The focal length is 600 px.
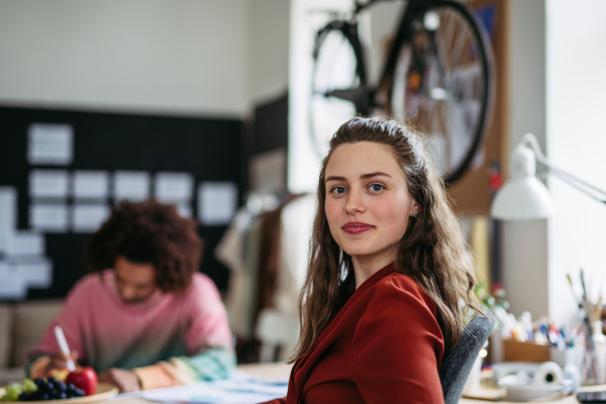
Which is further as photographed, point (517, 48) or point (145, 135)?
point (145, 135)

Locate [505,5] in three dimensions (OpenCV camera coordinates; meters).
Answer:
(0.78, -0.75, 2.32)

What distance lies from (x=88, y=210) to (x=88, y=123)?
698 mm

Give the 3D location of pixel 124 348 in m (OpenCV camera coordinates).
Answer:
(-0.69, 0.57, 2.34)

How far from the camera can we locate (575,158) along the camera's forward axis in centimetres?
217

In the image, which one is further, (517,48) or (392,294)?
(517,48)

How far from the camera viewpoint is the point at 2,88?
15.2ft

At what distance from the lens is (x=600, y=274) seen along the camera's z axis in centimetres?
217

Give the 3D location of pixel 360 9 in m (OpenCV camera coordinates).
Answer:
(0.29, -0.98, 3.07)

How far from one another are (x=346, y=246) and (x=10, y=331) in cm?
335

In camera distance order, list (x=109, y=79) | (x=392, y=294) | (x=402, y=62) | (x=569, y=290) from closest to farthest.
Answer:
(x=392, y=294) → (x=569, y=290) → (x=402, y=62) → (x=109, y=79)

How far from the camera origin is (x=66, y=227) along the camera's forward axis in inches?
187

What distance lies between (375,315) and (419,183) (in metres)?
0.35

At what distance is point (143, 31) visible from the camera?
197 inches

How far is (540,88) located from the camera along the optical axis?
87.4 inches

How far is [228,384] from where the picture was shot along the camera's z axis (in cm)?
197

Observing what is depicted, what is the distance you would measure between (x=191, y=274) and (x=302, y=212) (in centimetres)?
151

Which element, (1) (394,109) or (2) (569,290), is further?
(1) (394,109)

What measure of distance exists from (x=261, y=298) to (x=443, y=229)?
8.81ft

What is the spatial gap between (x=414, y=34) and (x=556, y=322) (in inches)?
54.6

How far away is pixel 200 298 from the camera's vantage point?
236cm

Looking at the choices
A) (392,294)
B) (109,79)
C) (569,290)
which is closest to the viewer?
(392,294)

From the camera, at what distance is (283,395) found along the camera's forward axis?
1724 millimetres
